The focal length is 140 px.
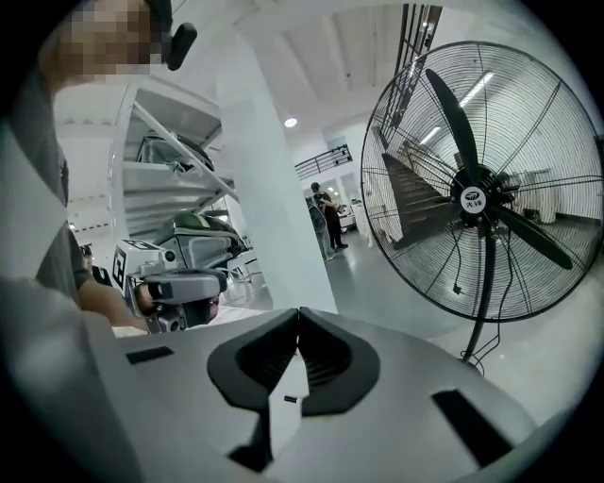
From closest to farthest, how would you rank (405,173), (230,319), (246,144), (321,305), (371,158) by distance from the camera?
(405,173), (371,158), (246,144), (321,305), (230,319)

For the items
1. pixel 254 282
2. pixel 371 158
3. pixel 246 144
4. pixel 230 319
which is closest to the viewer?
pixel 371 158

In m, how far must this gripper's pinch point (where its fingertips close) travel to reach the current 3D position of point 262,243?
0.49

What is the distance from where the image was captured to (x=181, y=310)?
13.6 cm

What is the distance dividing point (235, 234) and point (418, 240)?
2.513 ft

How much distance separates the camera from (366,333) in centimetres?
6.0

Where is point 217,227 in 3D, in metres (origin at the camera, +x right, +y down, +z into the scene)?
(-0.363, -0.040, 0.548)

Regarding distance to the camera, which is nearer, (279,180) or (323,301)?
(279,180)

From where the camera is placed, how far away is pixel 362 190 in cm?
52.2

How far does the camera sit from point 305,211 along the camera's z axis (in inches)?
26.37

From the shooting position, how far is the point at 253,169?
1.725ft

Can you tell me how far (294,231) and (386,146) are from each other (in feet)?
1.47

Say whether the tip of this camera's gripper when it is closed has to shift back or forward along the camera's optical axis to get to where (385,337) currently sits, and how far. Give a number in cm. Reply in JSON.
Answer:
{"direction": "back", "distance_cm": 5.3}

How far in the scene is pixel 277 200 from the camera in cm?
52.9

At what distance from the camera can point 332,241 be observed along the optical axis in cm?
310.1

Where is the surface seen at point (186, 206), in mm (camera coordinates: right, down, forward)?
(-753, -201, 753)

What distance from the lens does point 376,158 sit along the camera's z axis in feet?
1.40

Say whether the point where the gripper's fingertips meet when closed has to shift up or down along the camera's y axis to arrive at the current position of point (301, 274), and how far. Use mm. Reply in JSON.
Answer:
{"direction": "down", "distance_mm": 95}

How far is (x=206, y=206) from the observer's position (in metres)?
0.82

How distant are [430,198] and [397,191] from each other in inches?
4.38

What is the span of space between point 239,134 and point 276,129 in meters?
0.19

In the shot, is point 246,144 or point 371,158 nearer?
point 371,158

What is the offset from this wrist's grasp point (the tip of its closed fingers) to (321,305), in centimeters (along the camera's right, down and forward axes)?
(9.2, 26.5, 51.5)

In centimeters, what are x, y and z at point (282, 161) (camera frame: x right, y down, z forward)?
(-9.1, -33.5, 58.3)

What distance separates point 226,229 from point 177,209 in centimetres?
49.1

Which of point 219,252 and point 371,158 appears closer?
point 371,158

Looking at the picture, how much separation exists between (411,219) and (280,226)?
1.546 ft
